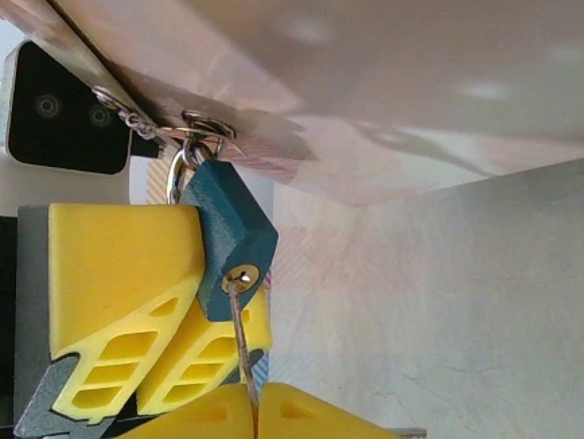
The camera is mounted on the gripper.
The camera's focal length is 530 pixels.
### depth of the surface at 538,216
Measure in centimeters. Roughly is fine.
19 cm

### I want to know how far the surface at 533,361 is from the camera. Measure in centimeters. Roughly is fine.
19 cm

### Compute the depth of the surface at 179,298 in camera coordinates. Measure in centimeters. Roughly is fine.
10 cm

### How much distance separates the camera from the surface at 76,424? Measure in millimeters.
128 mm

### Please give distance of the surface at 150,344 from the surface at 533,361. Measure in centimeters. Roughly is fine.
14 cm

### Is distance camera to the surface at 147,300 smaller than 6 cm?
no

